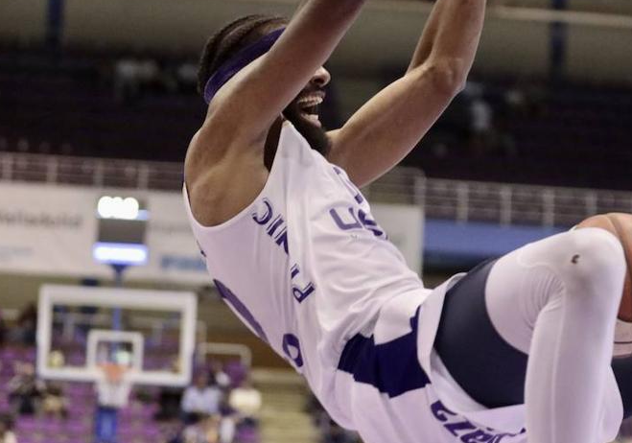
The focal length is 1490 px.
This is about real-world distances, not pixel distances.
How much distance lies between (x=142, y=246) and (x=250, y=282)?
11751 millimetres

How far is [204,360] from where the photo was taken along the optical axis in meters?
24.7

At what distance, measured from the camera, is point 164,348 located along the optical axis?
16419 millimetres

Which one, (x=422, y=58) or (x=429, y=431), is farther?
(x=422, y=58)

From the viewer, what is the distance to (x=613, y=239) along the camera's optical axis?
103 inches

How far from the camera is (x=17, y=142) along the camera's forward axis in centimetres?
2556

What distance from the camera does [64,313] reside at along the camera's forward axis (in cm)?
1657

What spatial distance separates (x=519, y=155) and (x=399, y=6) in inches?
147

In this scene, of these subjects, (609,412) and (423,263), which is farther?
(423,263)

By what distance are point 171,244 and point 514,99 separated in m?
9.55

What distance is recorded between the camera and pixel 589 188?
25684 millimetres

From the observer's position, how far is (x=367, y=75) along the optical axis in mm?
28767

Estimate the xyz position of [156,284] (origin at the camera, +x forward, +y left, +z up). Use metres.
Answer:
(25.67, 2.73, -1.08)

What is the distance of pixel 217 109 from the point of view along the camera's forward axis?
3159mm

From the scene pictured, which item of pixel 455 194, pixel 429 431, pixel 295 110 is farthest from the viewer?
pixel 455 194

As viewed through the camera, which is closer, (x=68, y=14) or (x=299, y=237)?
(x=299, y=237)

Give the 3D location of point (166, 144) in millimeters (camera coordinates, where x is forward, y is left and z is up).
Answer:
(25626, 2561, 1321)

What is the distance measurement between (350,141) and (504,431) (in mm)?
1068

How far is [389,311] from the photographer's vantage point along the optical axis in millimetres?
2979

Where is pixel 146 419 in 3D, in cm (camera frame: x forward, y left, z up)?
(2216, 252, -294)

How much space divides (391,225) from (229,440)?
12.2 ft

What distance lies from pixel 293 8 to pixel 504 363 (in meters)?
24.9

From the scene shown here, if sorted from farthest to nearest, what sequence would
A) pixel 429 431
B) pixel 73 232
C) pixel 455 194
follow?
pixel 455 194, pixel 73 232, pixel 429 431
